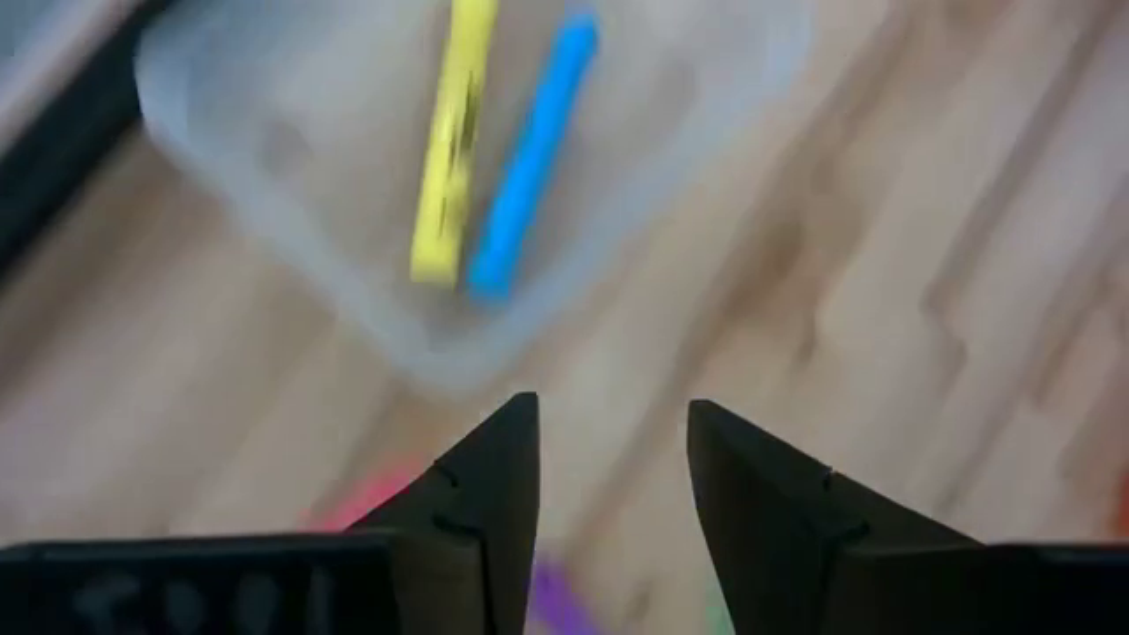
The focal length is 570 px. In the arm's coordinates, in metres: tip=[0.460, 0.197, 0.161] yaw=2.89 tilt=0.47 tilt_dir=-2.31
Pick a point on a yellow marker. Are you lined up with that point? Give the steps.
Yellow marker: at (456, 143)
Going straight down, the gripper lands at: (522, 392)
Error right in the image: about -0.028 m
Error up in the image: about 0.091 m
Image right, in the arm's axes = (cos(yaw), sin(yaw)) = (cos(2.89), sin(2.89)) = (-0.969, 0.249)
Image up, in the arm's axes = (-sin(yaw), cos(yaw)) = (-0.249, -0.969)
Move = error right * image right + error up * image up = -0.028 * (-0.969, 0.249) + 0.091 * (-0.249, -0.969) = (0.004, -0.095) m
Goal = tip + move = (0.460, 0.197) + (0.004, -0.095) = (0.464, 0.102) m
Distance to move = sqrt(0.004^2 + (-0.095)^2) = 0.095 m
Lined up (within 0.02 m)? 0.095 >= 0.02, so no
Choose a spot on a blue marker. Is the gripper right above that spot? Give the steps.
Blue marker: at (528, 157)
Going straight down, the gripper lands at: (522, 392)
Error right in the image: about -0.002 m
Error up in the image: about 0.089 m
Image right, in the arm's axes = (cos(yaw), sin(yaw)) = (cos(2.89), sin(2.89)) = (-0.969, 0.249)
Image up, in the arm's axes = (-sin(yaw), cos(yaw)) = (-0.249, -0.969)
Move = error right * image right + error up * image up = -0.002 * (-0.969, 0.249) + 0.089 * (-0.249, -0.969) = (-0.020, -0.087) m
Goal = tip + move = (0.460, 0.197) + (-0.020, -0.087) = (0.440, 0.110) m
Distance to move = sqrt((-0.020)^2 + (-0.087)^2) = 0.089 m
Lined up (within 0.02 m)? 0.089 >= 0.02, so no
